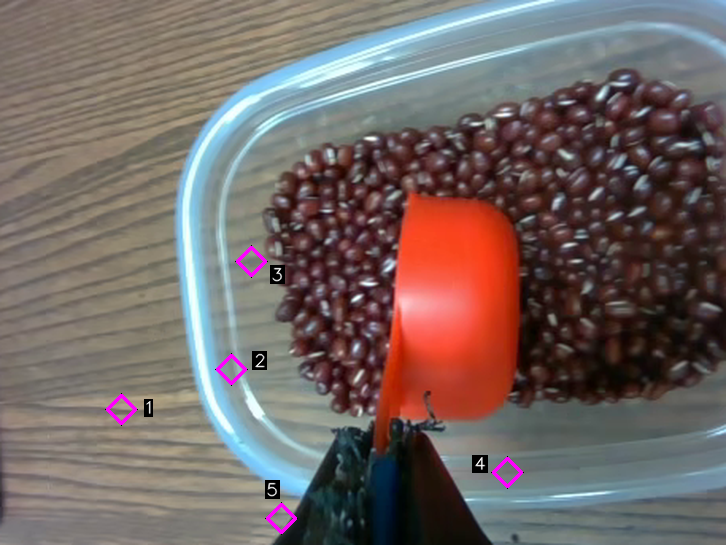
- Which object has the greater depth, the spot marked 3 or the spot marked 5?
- The spot marked 5
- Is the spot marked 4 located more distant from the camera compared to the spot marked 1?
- No
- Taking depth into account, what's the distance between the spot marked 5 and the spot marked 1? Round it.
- ~9 cm
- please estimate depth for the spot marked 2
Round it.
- ~15 cm
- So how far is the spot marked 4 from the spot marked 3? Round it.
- ~9 cm
